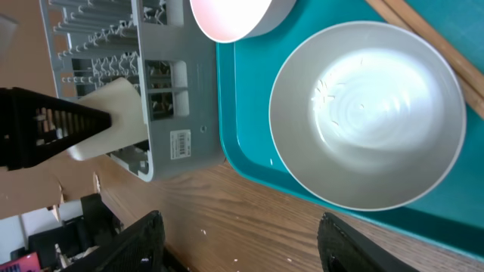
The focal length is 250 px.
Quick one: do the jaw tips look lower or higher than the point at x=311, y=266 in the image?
In the image, the jaw tips appear higher than the point at x=311, y=266.
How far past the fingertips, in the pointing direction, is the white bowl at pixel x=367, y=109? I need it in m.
About 0.110 m, forward only.
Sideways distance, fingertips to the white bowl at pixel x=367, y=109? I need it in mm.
Best guess: 98 mm to the right.
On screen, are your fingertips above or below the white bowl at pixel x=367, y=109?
In the image, the fingertips are below the white bowl at pixel x=367, y=109.
